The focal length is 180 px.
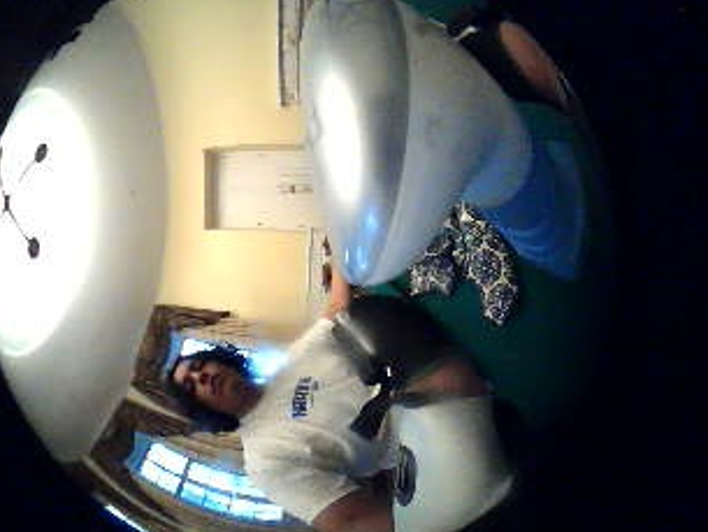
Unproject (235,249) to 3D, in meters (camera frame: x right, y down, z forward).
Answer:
(-1.982, -0.260, 2.600)

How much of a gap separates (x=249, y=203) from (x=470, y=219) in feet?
11.148

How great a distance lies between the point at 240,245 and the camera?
2617 millimetres

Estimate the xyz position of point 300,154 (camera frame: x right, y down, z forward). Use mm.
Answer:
(-853, -1968, 2705)

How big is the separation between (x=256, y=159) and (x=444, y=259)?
350.6 cm

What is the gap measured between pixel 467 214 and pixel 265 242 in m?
2.985

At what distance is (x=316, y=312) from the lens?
2.799 meters

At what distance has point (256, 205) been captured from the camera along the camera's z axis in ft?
9.094

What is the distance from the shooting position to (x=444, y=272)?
26.4cm

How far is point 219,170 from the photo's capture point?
8.000 feet

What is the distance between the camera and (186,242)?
7.866ft

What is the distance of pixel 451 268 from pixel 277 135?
3228mm

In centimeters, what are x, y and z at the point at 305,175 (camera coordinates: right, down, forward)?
(-79.1, -158.4, 281.2)

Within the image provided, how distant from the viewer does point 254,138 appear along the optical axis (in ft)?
7.269

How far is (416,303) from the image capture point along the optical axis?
0.359 metres

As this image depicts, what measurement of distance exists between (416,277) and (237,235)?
310.5cm

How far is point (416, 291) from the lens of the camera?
348 mm
